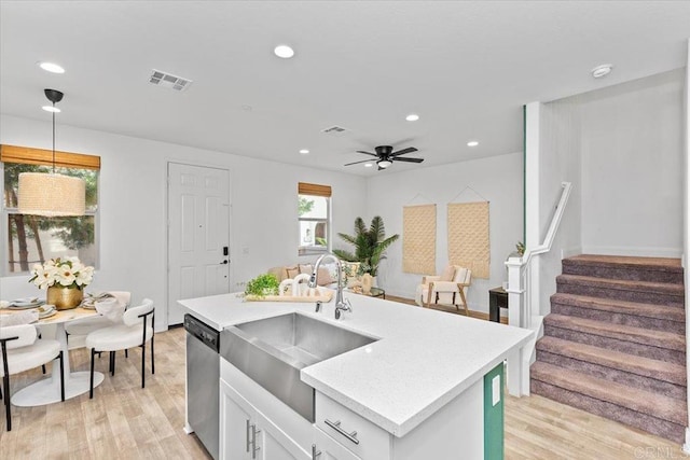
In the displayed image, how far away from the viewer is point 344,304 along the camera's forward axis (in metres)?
1.92

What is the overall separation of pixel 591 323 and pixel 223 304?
3.24m

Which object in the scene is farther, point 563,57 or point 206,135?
point 206,135

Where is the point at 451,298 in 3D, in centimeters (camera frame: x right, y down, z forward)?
(167, 109, 527)

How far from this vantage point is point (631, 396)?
2484 millimetres

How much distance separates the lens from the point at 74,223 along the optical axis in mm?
4020

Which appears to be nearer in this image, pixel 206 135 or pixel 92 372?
pixel 92 372

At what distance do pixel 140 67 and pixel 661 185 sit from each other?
5.75 meters

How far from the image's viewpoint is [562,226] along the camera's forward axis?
384cm

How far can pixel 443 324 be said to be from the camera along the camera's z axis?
1816 mm

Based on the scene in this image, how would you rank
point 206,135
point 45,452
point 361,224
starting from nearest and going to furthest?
point 45,452
point 206,135
point 361,224

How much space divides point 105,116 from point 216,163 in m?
1.66

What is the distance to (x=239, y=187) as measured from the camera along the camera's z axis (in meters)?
5.45

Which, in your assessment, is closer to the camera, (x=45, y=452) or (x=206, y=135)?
(x=45, y=452)

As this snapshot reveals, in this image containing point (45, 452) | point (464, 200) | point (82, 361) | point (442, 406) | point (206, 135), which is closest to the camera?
point (442, 406)

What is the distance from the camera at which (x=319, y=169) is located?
6.60 m

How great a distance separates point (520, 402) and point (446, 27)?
2.88 m

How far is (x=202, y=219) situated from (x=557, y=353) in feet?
15.4

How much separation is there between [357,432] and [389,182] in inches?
251

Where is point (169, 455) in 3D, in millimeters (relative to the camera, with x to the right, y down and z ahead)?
(-1111, 1429, 2123)

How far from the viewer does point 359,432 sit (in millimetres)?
1028

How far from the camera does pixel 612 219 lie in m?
4.47

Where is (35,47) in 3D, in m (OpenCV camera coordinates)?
(-2.08, -1.22, 2.25)
